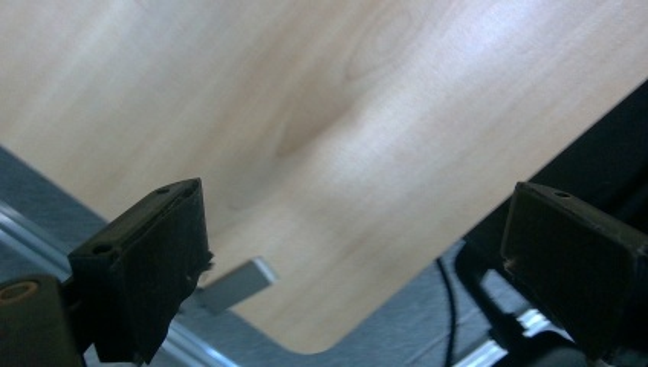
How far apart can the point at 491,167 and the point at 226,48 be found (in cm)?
16.4

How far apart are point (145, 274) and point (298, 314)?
169 millimetres

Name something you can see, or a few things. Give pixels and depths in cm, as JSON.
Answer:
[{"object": "metal rail", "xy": [193, 346], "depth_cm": 92.7}]

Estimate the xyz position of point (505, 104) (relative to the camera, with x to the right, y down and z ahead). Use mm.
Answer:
(103, -45, 188)

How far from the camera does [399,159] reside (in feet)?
0.635

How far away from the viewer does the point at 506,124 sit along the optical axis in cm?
19.1

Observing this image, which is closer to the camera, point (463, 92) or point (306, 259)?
point (463, 92)

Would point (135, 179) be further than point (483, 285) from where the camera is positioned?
No

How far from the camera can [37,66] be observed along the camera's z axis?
0.165 metres

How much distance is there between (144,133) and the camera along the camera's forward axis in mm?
179

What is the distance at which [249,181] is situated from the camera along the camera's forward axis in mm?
191

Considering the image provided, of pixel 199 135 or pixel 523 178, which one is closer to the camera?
pixel 199 135

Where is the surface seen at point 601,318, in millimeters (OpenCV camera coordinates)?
(56, 27, 66)

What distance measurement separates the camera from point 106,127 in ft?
0.578

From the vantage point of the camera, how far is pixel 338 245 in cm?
20.8

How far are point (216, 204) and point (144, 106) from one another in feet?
0.212

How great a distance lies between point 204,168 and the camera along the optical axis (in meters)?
0.187

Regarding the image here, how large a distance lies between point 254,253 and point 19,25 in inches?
6.47
